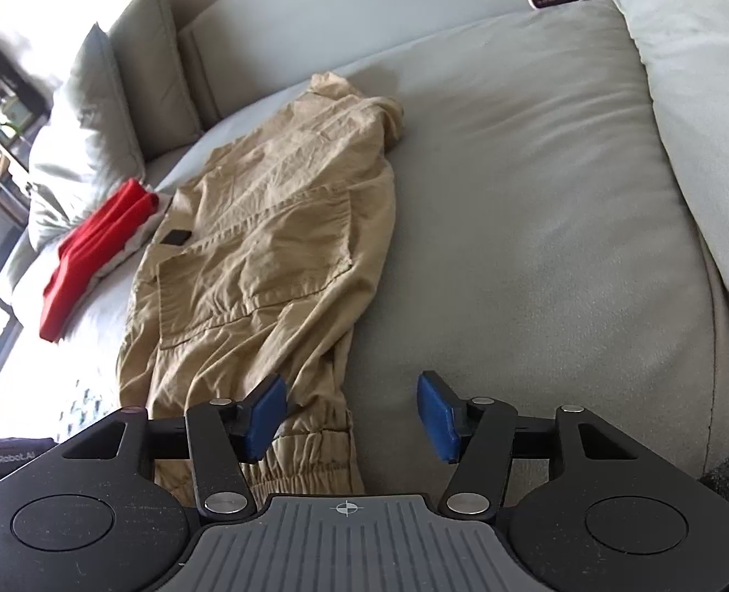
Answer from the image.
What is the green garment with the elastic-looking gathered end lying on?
The garment with the gathered end is tan, not green, and it is lying on a grey sofa.

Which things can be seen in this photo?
A grey sofa with cushions, a tan garment, a folded red cloth item and a black gripper with blue finger pads.

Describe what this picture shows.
A robot gripper with two blue-padded fingers is positioned in front of a grey couch, where a wrinkled tan garment is laid out and a red cloth item lies farther back on the left.

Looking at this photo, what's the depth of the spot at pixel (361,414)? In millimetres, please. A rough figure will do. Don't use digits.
one hundred seventy-two millimetres

